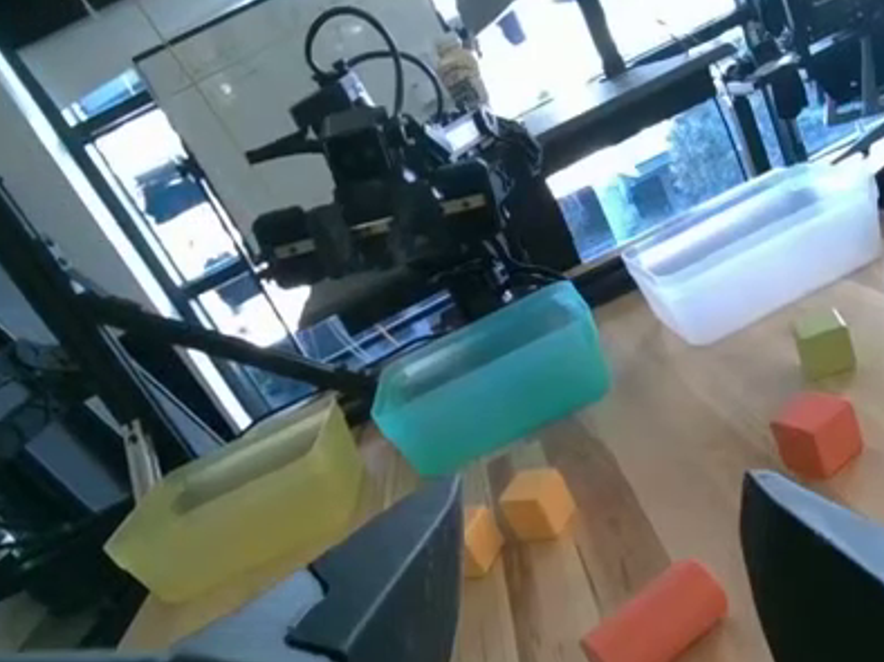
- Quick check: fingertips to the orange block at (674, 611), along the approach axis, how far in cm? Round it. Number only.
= 16
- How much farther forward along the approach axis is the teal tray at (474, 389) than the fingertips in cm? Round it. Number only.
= 42
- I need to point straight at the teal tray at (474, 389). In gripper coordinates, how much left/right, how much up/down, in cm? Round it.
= left by 6 / down by 15
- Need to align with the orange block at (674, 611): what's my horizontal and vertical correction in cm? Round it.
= right by 5 / down by 15
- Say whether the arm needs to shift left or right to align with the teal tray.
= left
